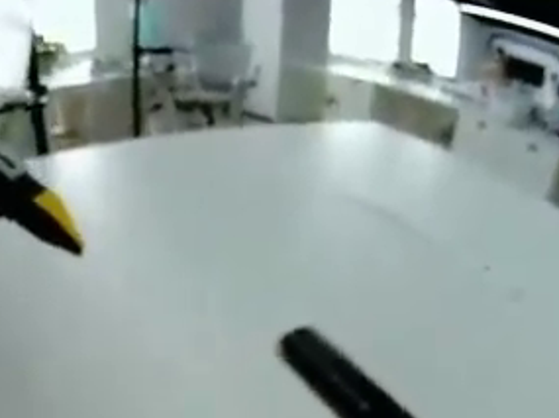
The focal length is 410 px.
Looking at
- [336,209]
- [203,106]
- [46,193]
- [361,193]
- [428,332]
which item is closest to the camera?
[46,193]

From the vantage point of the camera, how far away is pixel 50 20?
2775mm

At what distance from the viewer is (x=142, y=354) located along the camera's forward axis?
0.980 feet

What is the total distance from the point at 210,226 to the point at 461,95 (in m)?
3.502

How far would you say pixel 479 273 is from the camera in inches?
19.98

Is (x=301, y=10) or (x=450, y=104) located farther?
(x=301, y=10)

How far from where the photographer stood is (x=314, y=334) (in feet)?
1.098

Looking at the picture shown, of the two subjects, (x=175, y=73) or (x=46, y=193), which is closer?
(x=46, y=193)

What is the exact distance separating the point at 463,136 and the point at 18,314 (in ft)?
9.479

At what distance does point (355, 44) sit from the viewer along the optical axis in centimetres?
431.6

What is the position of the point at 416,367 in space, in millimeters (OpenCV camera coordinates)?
(125, 130, 331)

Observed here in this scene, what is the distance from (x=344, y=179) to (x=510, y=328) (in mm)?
405

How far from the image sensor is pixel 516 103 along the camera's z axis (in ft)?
8.966

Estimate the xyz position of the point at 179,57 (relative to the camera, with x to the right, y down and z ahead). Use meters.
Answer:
(-0.523, -0.884, 2.235)

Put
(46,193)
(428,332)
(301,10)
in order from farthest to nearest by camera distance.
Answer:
1. (301,10)
2. (428,332)
3. (46,193)

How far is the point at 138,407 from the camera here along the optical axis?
0.252m

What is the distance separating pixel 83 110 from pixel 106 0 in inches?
61.60

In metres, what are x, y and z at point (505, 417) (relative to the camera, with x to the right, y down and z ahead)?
(0.206, 0.161, 0.290)

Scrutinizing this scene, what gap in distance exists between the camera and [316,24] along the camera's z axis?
3.736 metres

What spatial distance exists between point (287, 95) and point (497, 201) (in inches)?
120.12

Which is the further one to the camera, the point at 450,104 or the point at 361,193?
the point at 450,104

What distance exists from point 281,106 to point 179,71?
1.543 meters

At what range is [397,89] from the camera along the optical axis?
10.155 feet
